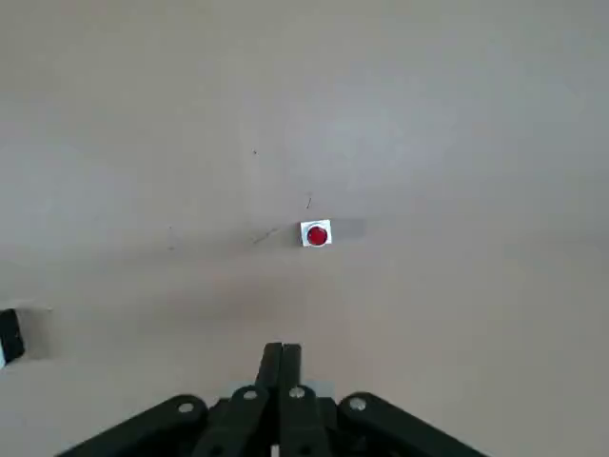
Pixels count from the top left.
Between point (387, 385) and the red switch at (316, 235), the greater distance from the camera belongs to point (387, 385).
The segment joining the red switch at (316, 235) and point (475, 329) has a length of 284 mm.
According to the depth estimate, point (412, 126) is 491 mm from the camera.
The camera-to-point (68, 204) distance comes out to 500 mm.
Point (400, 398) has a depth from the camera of 540 mm.
